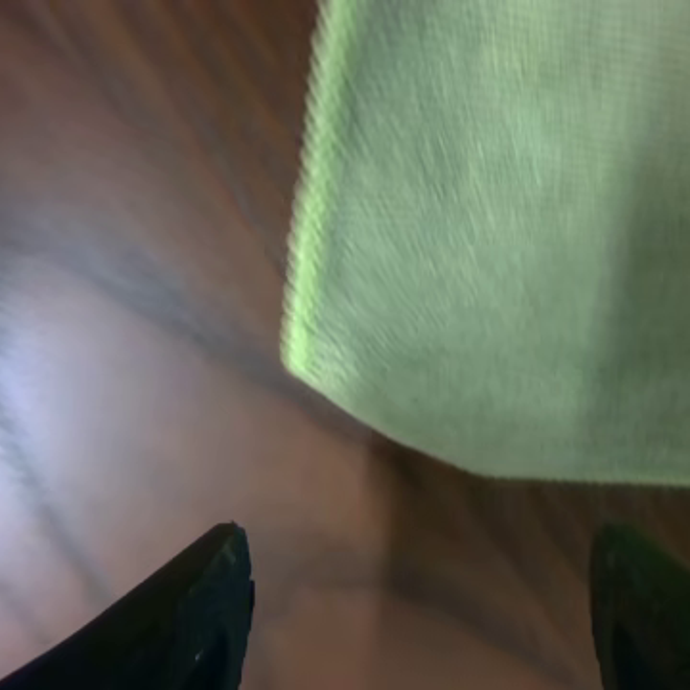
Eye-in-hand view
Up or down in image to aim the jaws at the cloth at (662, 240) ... up
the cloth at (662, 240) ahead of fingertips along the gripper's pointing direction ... 76 millimeters
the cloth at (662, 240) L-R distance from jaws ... 60 millimeters to the right
